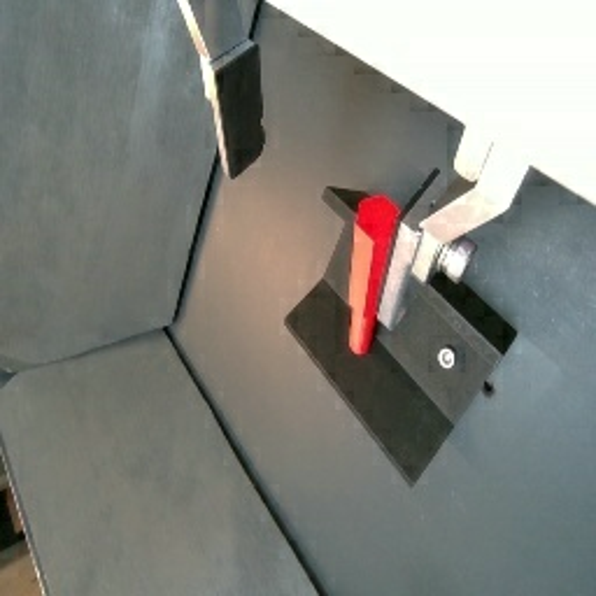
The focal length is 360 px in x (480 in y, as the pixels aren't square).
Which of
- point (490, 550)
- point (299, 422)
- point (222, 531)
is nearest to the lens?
point (490, 550)

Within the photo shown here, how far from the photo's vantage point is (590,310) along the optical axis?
18.7 cm

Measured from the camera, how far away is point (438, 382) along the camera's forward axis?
0.761 feet

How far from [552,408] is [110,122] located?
0.380 metres

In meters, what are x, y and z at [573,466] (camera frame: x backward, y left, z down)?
(-0.197, -0.154, 0.069)

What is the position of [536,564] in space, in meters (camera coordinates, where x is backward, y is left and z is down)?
(-0.213, -0.145, 0.118)

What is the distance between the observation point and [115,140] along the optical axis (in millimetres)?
341

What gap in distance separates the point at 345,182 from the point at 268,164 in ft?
0.256

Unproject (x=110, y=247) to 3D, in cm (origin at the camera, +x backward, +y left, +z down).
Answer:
(-38.3, 19.2, -4.0)

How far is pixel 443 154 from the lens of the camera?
0.738ft

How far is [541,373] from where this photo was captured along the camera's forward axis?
0.202 metres

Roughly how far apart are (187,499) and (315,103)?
0.983ft

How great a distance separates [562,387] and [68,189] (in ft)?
1.384

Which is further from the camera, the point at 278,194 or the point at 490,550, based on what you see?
the point at 278,194

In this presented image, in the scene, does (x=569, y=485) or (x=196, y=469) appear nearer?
(x=569, y=485)

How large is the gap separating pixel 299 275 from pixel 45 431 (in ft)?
1.086

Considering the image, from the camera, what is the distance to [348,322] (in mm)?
264

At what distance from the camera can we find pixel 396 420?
0.763ft

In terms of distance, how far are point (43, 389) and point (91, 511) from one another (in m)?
0.139

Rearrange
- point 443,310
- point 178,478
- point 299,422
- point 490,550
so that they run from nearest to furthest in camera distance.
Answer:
point 443,310 < point 490,550 < point 299,422 < point 178,478

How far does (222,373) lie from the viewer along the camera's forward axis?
381 mm

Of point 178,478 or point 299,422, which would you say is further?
point 178,478

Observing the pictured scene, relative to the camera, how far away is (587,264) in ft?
0.608
